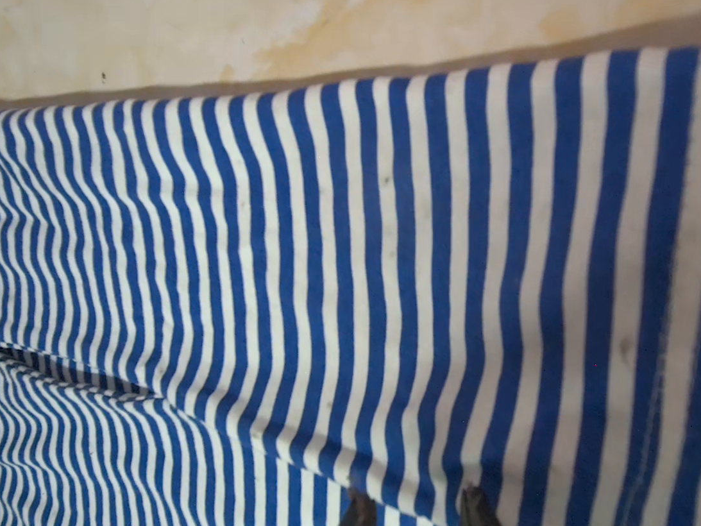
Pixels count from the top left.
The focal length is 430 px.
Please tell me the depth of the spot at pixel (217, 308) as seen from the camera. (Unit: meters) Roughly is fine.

0.15 meters.

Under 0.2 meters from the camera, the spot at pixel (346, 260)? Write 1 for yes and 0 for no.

1

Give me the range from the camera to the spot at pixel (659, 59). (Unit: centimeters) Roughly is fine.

8 centimeters.

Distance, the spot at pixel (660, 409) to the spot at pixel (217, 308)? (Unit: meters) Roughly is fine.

0.13 meters.

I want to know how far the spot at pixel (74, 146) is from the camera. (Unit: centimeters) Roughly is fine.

17 centimeters.

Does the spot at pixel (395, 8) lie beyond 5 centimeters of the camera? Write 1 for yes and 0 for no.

1

